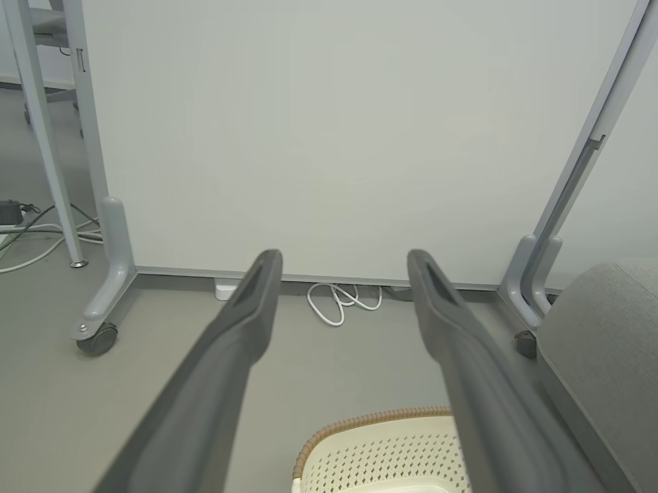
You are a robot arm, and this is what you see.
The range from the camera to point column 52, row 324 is 0.720m.
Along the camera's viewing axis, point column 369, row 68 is 0.596m out.
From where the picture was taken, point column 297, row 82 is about 0.604m away.
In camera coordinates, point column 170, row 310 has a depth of 0.788m.
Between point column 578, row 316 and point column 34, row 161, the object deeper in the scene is point column 34, row 161.
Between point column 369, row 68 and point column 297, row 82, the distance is 0.135m.
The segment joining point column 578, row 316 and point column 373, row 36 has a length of 0.614m.
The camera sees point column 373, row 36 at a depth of 0.569m.
